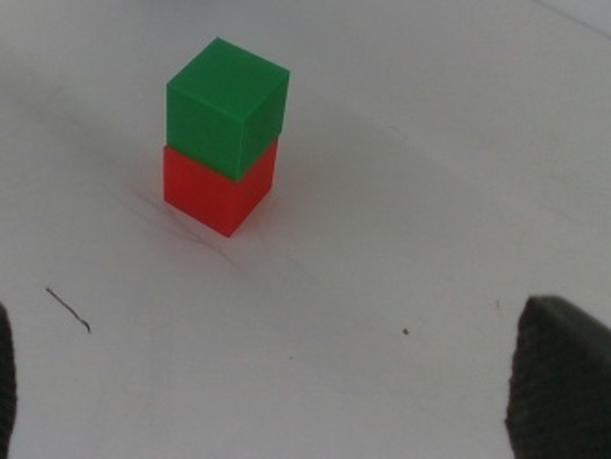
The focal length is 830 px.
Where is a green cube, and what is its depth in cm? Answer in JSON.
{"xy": [229, 90], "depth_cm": 45.3}
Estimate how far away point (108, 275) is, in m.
0.498
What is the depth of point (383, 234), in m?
0.533
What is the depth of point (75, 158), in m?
0.560
